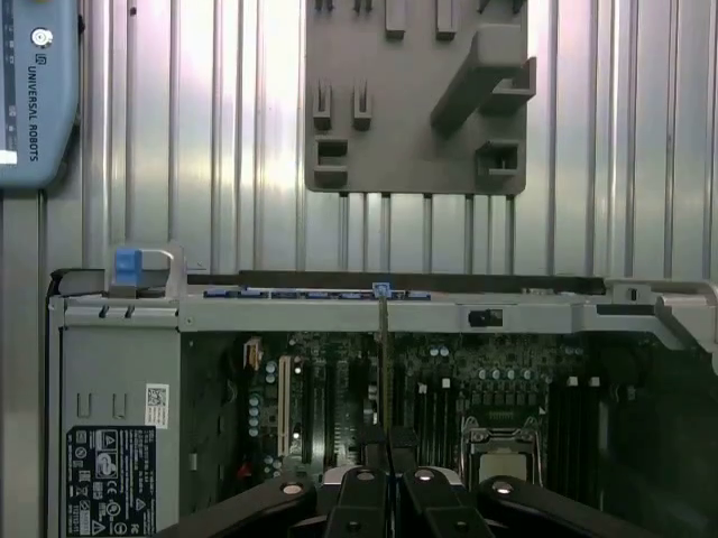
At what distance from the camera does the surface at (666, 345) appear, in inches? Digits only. 10.8
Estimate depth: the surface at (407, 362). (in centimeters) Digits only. 40.3
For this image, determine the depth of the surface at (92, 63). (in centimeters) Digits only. 40.6
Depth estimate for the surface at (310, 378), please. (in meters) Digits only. 0.395
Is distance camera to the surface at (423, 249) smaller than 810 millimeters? Yes
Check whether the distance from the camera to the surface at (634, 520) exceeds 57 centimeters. No
